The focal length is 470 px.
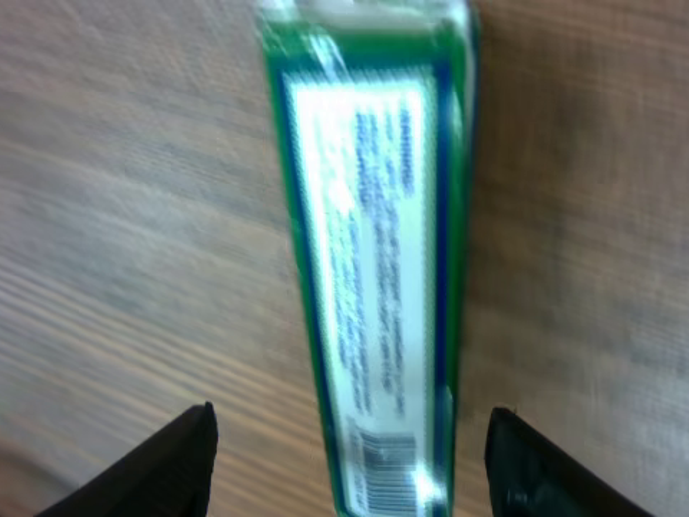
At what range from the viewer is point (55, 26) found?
0.329 feet

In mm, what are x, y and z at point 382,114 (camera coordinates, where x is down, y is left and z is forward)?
(-19, -5, 60)

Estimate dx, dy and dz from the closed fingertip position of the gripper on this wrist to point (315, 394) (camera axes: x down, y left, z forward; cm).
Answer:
(0.4, 0.9, 3.6)

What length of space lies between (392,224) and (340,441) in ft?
0.158

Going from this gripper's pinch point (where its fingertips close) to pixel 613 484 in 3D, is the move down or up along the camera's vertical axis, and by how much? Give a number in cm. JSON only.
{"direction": "down", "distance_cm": 2.0}

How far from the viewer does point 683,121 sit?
0.233 ft

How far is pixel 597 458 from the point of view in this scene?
4.28 inches

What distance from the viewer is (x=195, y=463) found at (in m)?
0.083

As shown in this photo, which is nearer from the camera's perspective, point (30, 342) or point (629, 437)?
point (629, 437)

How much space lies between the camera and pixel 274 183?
0.101m

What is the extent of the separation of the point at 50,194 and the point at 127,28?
0.185ft

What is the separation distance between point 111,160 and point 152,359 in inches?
2.61

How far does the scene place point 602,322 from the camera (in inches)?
3.61

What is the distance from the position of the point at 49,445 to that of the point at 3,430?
2.8cm

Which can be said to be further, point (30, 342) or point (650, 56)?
point (30, 342)

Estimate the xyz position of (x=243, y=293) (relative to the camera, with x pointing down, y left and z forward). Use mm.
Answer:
(9, 26, 121)

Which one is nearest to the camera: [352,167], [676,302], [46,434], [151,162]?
[352,167]

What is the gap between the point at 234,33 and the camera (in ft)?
0.289

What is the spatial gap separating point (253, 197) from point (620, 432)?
9.8 centimetres

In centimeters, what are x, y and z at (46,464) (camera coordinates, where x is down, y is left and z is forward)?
(9.8, 14.2, 22.1)

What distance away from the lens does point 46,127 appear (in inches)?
4.54

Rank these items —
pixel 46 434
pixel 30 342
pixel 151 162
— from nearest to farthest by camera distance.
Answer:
pixel 151 162, pixel 30 342, pixel 46 434

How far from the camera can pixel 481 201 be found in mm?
88

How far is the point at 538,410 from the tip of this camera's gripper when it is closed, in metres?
0.046

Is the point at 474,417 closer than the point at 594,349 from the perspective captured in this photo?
No

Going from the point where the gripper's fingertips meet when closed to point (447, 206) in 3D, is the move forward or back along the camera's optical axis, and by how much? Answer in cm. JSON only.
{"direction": "back", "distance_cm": 2.9}
